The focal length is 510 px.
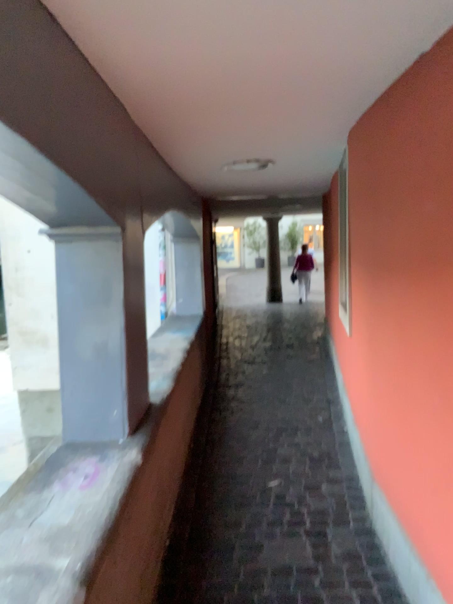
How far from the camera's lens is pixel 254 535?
7.66 ft

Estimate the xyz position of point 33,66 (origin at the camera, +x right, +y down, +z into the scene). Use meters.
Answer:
(-0.42, -0.50, 1.10)

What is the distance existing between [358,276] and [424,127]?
1005 millimetres

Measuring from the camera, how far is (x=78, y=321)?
2.07 m

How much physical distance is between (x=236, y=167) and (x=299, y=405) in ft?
6.50

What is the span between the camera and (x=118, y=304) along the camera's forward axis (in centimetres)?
208

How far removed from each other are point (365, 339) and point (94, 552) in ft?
5.50

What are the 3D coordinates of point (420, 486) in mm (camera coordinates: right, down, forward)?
(696, 682, 1809)

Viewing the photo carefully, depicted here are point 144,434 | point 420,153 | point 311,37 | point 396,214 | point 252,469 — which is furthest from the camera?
point 252,469

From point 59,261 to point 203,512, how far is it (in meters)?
1.44

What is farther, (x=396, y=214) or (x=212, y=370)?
(x=212, y=370)

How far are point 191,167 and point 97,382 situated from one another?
2.02 m

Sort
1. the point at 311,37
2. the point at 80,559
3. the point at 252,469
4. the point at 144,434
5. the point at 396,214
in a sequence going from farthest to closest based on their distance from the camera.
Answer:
the point at 252,469, the point at 144,434, the point at 396,214, the point at 311,37, the point at 80,559

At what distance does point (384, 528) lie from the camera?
2229 mm

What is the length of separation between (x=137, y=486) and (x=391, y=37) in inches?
66.4

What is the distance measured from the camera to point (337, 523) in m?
2.41

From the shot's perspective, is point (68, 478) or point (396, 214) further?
point (396, 214)

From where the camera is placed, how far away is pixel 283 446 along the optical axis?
335 cm

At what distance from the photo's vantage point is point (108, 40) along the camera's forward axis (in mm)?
1392

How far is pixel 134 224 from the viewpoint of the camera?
2.15 metres

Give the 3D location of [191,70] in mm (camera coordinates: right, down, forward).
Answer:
(-114, -745, 1676)

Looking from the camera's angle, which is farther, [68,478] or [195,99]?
[195,99]

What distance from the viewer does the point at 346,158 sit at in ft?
9.51
